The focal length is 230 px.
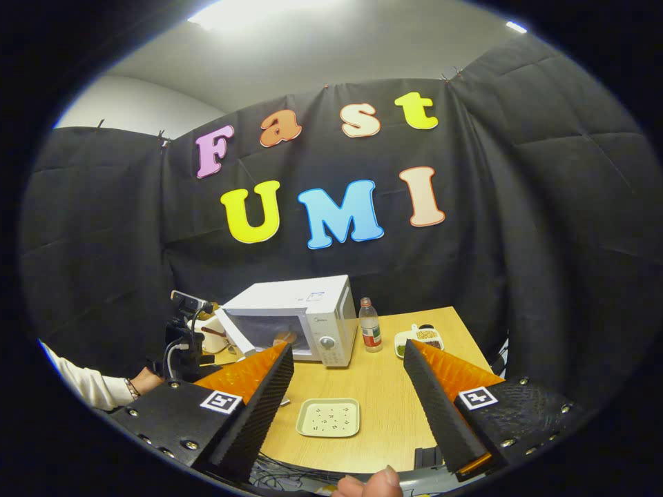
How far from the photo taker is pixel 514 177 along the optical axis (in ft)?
1.833

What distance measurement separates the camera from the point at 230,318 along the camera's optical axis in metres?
0.672

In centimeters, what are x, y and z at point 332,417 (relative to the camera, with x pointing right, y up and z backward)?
(-0.7, -46.4, -38.4)

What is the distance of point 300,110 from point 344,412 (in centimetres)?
134.0

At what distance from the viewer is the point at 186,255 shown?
107.2 centimetres

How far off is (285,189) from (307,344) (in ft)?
2.419

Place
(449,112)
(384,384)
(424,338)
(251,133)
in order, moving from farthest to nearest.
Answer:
(251,133), (449,112), (424,338), (384,384)

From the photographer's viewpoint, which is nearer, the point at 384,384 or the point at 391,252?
the point at 384,384

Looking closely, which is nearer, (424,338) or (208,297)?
(424,338)

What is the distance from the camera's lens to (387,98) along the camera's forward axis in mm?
809

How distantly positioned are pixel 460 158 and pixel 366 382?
1.041m

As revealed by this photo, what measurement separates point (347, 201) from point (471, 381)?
35.23 inches

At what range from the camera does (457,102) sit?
2.340 ft

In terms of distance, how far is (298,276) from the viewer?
3.315 ft

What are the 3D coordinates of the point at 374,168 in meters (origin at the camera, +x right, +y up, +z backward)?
(0.180, 0.389, -0.872)

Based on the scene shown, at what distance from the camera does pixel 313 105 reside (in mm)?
870

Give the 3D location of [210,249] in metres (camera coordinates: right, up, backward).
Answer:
(-0.665, -0.003, -1.076)

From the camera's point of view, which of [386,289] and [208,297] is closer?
[386,289]

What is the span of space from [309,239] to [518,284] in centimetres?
89.0

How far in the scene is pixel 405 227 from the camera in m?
0.884

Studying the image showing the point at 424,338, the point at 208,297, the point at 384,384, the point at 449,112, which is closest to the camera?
the point at 384,384

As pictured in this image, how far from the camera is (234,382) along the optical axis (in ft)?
0.277

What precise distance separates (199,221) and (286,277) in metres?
0.619
